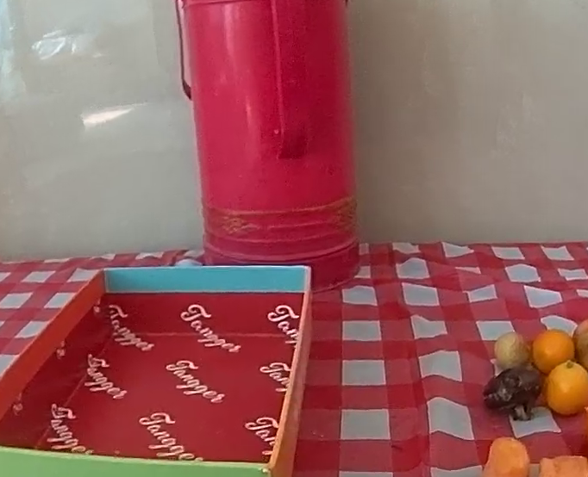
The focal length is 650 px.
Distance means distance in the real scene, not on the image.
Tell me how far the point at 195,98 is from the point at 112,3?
18.5 centimetres

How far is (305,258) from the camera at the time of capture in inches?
21.86

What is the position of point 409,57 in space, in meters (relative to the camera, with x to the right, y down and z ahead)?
(0.120, -0.189, 0.642)

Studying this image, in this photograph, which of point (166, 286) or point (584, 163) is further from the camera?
point (584, 163)

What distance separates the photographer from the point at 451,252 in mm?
640

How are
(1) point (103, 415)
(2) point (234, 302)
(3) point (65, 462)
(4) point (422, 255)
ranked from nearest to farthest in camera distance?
(3) point (65, 462) → (1) point (103, 415) → (2) point (234, 302) → (4) point (422, 255)

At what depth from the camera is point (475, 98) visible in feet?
2.13

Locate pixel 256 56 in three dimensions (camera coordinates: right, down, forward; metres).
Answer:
(-0.027, -0.144, 0.496)

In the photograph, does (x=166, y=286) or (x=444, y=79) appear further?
(x=444, y=79)

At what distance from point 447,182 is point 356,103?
12.6 cm

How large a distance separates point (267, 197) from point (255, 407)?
20.3 centimetres

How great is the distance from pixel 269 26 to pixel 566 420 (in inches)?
13.86

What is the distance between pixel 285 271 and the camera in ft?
1.54

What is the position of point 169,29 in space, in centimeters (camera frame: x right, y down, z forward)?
(-12.5, -22.2, 64.5)

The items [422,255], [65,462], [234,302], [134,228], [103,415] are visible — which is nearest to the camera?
[65,462]

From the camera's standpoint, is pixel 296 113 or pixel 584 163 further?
pixel 584 163

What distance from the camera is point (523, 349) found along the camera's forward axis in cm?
41.9

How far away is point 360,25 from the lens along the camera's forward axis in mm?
636

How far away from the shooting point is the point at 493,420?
0.37 metres

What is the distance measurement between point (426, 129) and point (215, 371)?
1.193 ft

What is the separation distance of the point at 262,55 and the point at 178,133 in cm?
20.9

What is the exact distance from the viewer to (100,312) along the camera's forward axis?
47.5 cm

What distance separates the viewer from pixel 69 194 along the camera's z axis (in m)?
0.70
